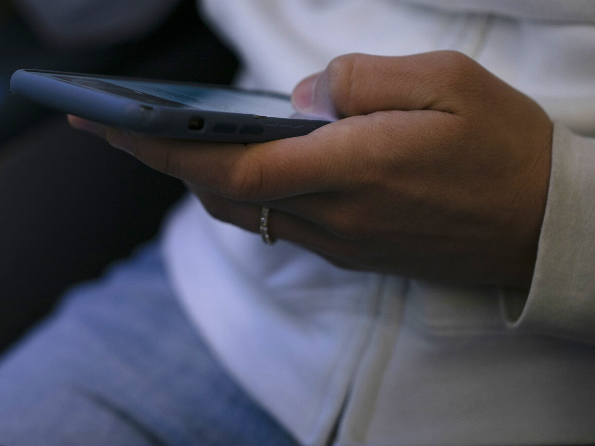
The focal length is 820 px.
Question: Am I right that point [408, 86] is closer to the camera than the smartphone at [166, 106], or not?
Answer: No.

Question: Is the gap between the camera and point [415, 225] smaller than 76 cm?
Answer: Yes.

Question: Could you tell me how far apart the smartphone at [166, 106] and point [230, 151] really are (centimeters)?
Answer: I get 3.7 cm.

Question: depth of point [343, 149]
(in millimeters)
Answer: It's roughly 292 mm from the lens.

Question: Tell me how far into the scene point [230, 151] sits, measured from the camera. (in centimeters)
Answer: The camera is 28.0 cm from point [230, 151].

